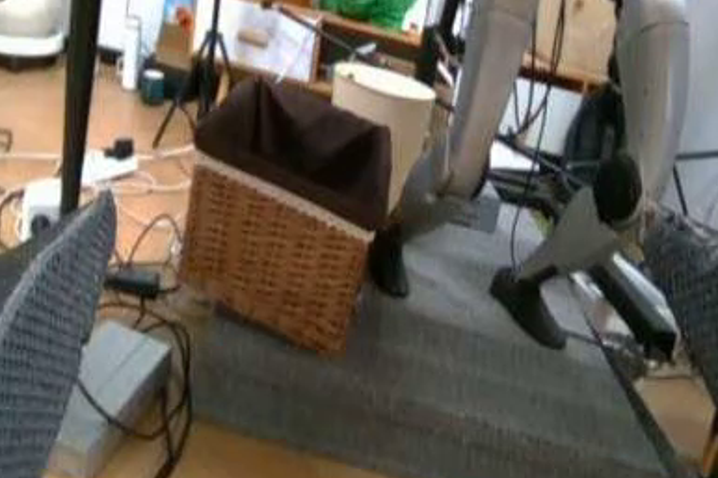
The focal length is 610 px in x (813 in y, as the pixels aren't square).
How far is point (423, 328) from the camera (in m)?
1.154
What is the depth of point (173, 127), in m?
2.206
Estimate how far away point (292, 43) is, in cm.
230.4
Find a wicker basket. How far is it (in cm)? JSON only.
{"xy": [276, 257], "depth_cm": 98.6}
